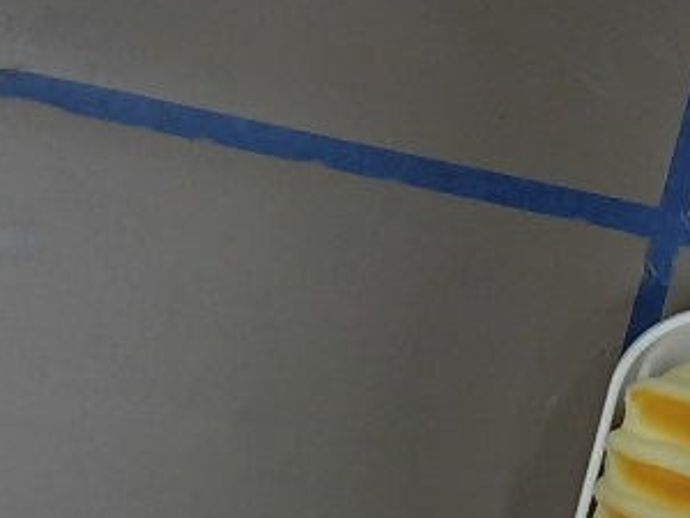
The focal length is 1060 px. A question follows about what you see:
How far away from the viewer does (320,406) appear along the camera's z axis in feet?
1.172

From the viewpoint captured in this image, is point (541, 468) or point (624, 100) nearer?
point (624, 100)

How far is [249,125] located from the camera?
343 mm

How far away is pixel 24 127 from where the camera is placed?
1.142 ft

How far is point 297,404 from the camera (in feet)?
1.173

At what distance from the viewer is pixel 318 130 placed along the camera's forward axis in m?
0.341

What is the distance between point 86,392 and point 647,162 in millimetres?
200

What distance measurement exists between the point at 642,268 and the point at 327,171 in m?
0.107

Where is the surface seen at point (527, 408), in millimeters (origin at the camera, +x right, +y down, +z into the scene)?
(61, 50, 352)

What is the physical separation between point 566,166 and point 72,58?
0.159 metres

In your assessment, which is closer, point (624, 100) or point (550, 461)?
point (624, 100)

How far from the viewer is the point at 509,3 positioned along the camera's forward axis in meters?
0.330

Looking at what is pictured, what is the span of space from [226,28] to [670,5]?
138mm

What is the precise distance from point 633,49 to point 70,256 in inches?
7.57

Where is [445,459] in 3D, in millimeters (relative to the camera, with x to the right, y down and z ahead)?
(34, 68, 357)

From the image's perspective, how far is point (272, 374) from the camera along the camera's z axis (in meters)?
0.356

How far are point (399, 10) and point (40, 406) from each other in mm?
176

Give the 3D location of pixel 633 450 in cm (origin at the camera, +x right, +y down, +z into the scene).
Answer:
(8.8, 5.8, 31.6)

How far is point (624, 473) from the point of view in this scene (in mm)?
320

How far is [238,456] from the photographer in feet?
1.189
